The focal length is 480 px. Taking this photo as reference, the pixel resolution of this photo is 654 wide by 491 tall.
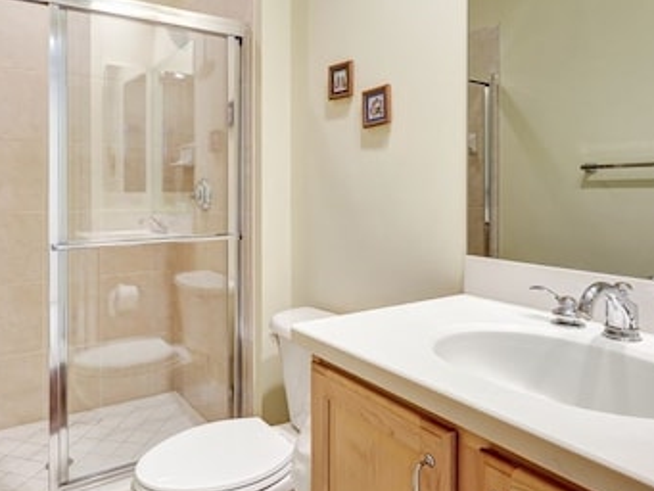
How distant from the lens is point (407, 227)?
1.51 metres

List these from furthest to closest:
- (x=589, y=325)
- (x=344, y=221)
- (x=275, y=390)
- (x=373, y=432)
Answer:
(x=275, y=390) > (x=344, y=221) > (x=589, y=325) > (x=373, y=432)

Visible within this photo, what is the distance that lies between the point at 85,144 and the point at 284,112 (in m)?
0.79

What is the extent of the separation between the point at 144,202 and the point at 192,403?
95cm

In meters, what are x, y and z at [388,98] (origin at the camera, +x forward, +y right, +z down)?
(1.51, 0.19, -0.47)

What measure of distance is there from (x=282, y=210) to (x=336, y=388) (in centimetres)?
112

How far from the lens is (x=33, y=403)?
228 cm

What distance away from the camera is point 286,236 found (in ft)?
6.62

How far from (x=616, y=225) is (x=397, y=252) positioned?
62 cm

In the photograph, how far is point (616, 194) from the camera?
108 centimetres

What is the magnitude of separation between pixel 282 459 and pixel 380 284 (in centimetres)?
60

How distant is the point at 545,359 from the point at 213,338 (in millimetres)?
1445

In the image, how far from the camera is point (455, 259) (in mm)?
1386

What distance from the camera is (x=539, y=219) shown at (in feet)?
4.01

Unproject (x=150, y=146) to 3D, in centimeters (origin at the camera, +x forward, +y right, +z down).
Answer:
(186, -72, -40)

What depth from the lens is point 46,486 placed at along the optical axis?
1.79m

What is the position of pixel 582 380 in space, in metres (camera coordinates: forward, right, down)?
(0.99, 0.47, 0.25)

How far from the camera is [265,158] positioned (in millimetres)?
1919

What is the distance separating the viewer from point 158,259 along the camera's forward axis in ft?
6.71

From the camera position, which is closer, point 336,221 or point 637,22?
point 637,22

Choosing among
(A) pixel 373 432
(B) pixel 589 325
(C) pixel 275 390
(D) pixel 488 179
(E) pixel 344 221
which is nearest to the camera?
(A) pixel 373 432

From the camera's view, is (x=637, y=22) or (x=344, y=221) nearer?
(x=637, y=22)
